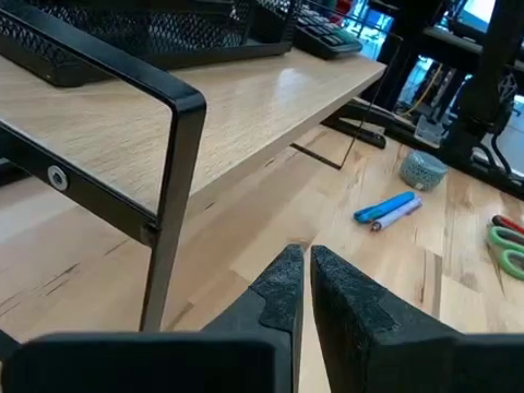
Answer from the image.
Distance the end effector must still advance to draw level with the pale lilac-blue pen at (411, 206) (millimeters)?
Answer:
323 millimeters
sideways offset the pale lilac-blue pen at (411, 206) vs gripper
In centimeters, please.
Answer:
15.9 centimeters right
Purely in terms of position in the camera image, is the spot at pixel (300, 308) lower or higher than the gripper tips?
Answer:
lower
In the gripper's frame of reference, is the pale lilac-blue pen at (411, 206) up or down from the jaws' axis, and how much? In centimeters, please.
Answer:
10.6 centimeters down
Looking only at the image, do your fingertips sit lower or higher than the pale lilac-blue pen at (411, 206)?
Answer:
lower
